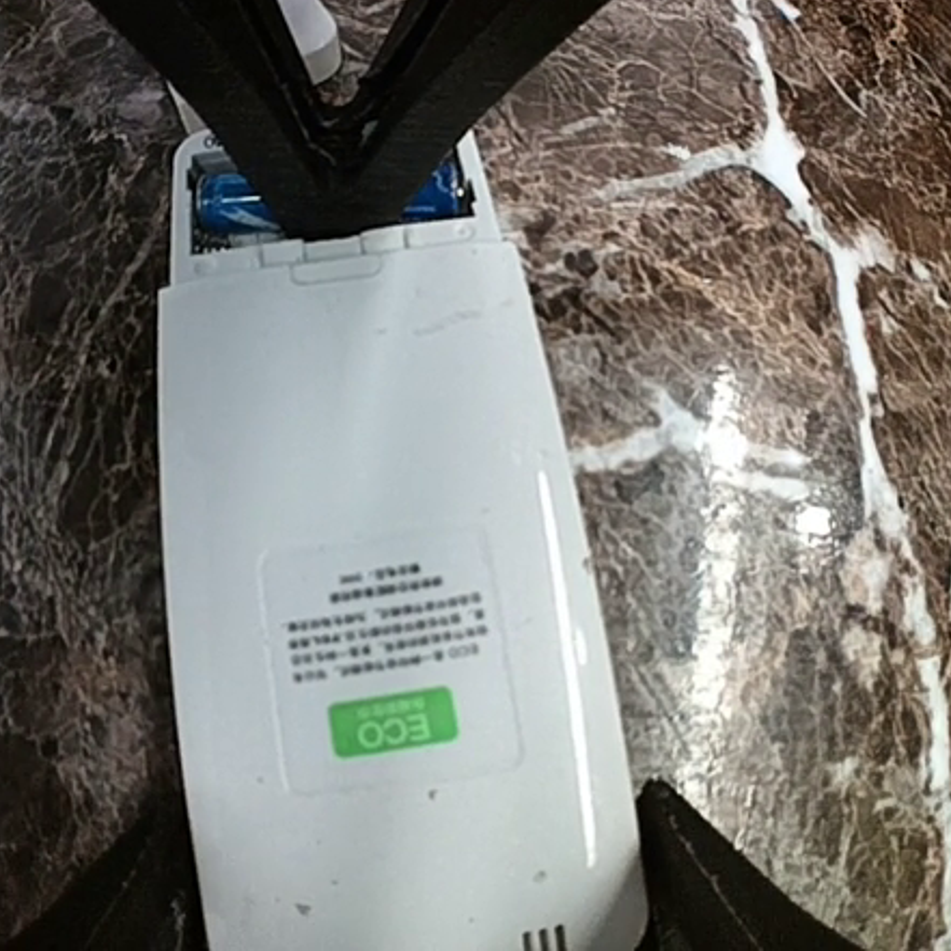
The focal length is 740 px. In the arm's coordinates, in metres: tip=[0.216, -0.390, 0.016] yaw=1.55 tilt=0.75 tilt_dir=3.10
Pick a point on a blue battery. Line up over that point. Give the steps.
Blue battery: pixel (229, 208)
Spot straight below the gripper: (417, 828)
Offset right in the image ≈ -0.029 m
Offset up in the image ≈ 0.091 m
Image right, in the arm's axes = (cos(yaw), sin(yaw)) = (cos(1.55), sin(1.55)) = (0.021, 1.000)
Image up, in the arm's axes = (-sin(yaw), cos(yaw)) = (-1.000, 0.021)
Move = offset right × image right + offset up × image up = -0.029 × (0.021, 1.000) + 0.091 × (-1.000, 0.021) = (-0.092, -0.027) m
Target = tip + move = (0.216, -0.390) + (-0.092, -0.027) = (0.124, -0.417) m
Length of the move = √((-0.092)² + (-0.027)²) = 0.096 m
Lined up to begin with (within 0.02 m)? 0.096 ≥ 0.02, so no
